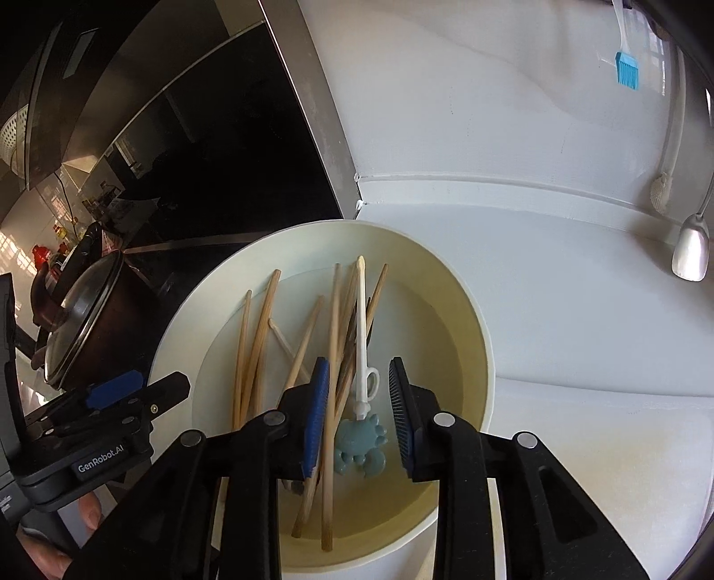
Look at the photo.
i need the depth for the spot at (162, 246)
The spot at (162, 246) sits about 56.0 centimeters away.
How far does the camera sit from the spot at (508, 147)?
26.5 centimeters or so.
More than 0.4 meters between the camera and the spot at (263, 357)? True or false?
False.
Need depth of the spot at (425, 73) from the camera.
About 22.3 centimeters.
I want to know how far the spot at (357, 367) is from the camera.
That's 19.7 centimeters.
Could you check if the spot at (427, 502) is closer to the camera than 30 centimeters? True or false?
True.
